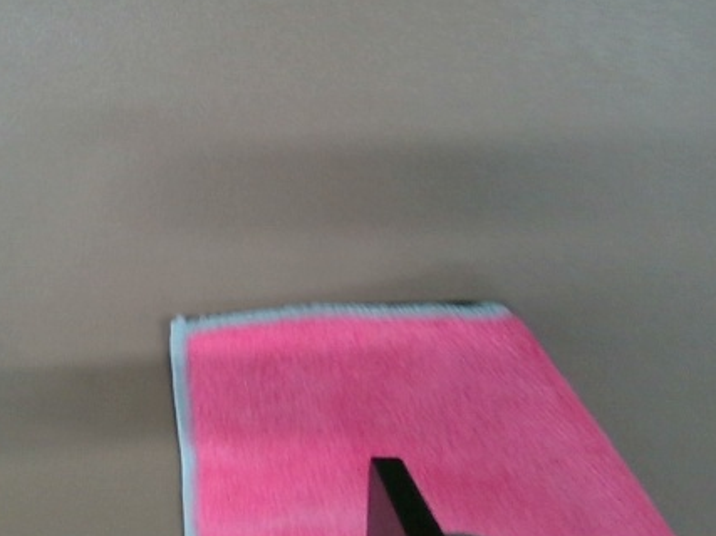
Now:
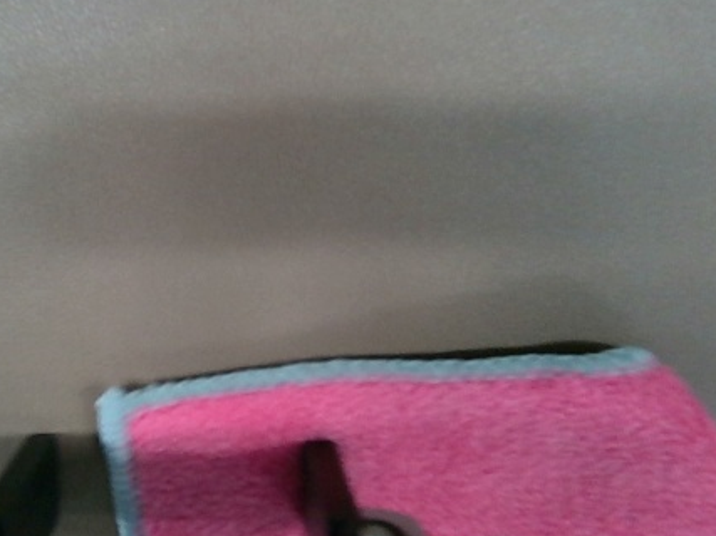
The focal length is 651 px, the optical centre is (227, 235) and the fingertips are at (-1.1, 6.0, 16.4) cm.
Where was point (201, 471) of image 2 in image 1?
[231, 375]
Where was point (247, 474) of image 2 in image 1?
[259, 377]
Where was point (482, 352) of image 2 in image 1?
[403, 301]
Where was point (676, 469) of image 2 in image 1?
[520, 380]
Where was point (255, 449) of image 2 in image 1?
[265, 362]
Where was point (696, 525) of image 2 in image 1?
[533, 416]
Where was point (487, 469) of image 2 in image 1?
[408, 379]
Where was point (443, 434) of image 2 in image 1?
[381, 356]
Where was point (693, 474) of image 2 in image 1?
[529, 383]
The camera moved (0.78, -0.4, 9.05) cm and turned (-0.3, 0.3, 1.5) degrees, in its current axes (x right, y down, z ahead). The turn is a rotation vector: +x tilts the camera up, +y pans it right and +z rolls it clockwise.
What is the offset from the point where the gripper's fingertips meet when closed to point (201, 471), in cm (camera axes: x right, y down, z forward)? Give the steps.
Match in image 1: (231, 375)
Lens distortion: small
Corrected for the turn = (231, 375) rotated by (0.3, -0.3, -1.5) degrees = (231, 371)
Shift in y = 371 − 471 = -100 px
Pixels from centre = 371 − 235 = 136 px
Depth = (focal length × move down − pixels from centre × move ahead) ÷ shift = (651 × (-0.4) − 136 × 9.05) ÷ (-100) = (-260.4 − 1230.8) ÷ (-100) = -1491.2 ÷ (-100) = 14.9 cm
Right of the camera = (x − centre x) × depth ÷ focal length = (201 − 227) × 14.9 ÷ 651 = -0.6 cm
Down from the camera = (y − centre y) × depth ÷ focal length = (471 − 235) × 14.9 ÷ 651 = 5.4 cm
From the fingertips = (right, down, depth) − fingertips = (-0.6, 5.4, 14.9) − (-1.1, 6.0, 16.4) = (0.5, -0.6, -1.5) cm
Is that point where the fingertips would close? yes
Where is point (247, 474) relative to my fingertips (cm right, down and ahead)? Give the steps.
Match in image 1: (259, 377)
Lens distortion: small
Corrected for the turn = (259, 377) rotated by (0.3, -0.3, -1.5) degrees = (259, 373)
Shift in y = 373 − 474 = -101 px
Pixels from centre = 373 − 235 = 138 px
Depth = (focal length × move down − pixels from centre × move ahead) ÷ shift = (651 × (-0.4) − 138 × 9.05) ÷ (-101) = (-260.4 − 1248.9) ÷ (-101) = -1509.3 ÷ (-101) = 14.9 cm
Right of the camera = (x − centre x) × depth ÷ focal length = (247 − 227) × 14.9 ÷ 651 = 0.5 cm
Down from the camera = (y − centre y) × depth ÷ focal length = (474 − 235) × 14.9 ÷ 651 = 5.5 cm
From the fingertips = (right, down, depth) − fingertips = (0.5, 5.5, 14.9) − (-1.1, 6.0, 16.4) = (1.6, -0.5, -1.5) cm
Is that point where the fingertips would close? yes
